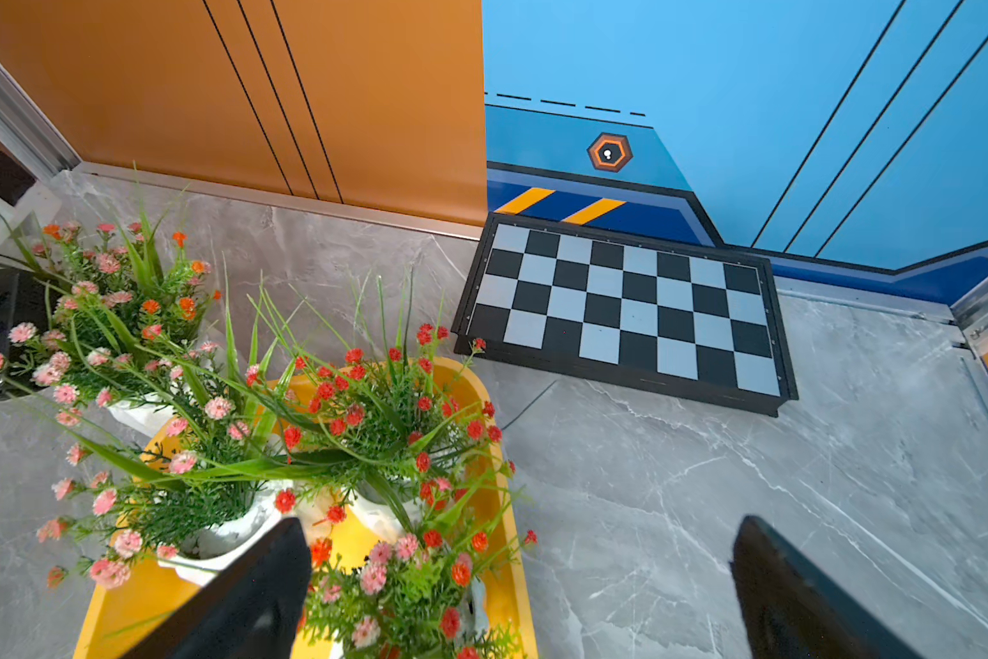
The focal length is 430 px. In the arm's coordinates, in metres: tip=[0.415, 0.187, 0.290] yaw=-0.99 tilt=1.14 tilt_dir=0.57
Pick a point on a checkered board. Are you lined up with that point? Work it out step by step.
Checkered board: pixel (603, 305)
Going straight down, the gripper lands at: (513, 620)
Error right in the picture ≈ 0.086 m
Error up in the picture ≈ 0.242 m
Picture right, in the arm's axes = (cos(yaw), sin(yaw)) = (cos(-0.99), sin(-0.99)) = (0.549, -0.836)
Picture up, in the arm's axes = (-sin(yaw), cos(yaw)) = (0.836, 0.549)
Move = error right * picture right + error up * picture up = 0.086 * (0.549, -0.836) + 0.242 * (0.836, 0.549) = (0.250, 0.061) m
Target = tip + move = (0.415, 0.187) + (0.250, 0.061) = (0.665, 0.248) m
Length of the move = sqrt(0.250^2 + 0.061^2) = 0.257 m
Lined up (within 0.02 m)? 0.257 >= 0.02, so no
